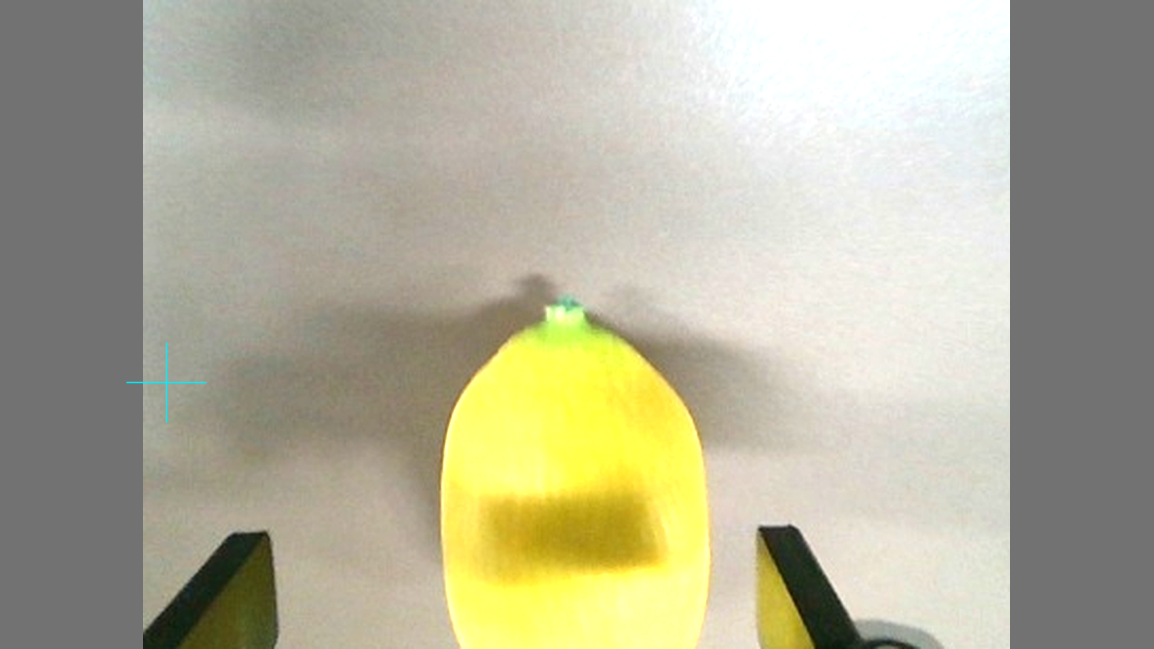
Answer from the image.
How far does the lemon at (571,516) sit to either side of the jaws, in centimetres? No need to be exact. right by 1 centimetre
